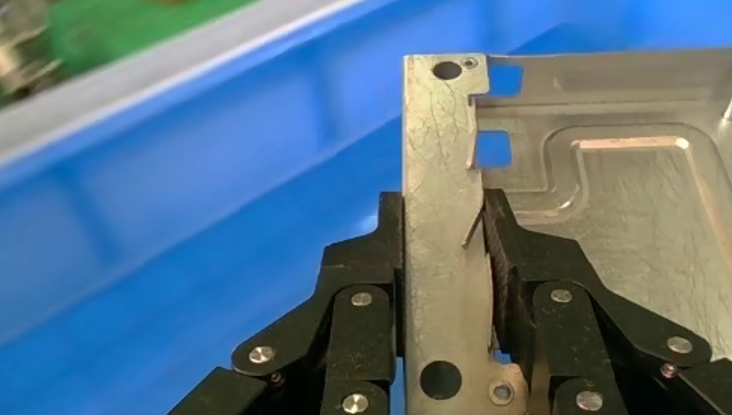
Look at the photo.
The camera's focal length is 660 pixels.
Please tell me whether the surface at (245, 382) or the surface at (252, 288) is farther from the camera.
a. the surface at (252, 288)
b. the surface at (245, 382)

a. the surface at (252, 288)

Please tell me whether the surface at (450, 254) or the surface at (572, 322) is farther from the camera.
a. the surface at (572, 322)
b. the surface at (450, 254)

b. the surface at (450, 254)

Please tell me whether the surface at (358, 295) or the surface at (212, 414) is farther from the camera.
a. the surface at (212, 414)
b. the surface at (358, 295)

b. the surface at (358, 295)

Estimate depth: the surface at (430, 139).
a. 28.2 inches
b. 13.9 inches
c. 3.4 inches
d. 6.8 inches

d. 6.8 inches

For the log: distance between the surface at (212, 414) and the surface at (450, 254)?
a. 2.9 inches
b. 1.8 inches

a. 2.9 inches

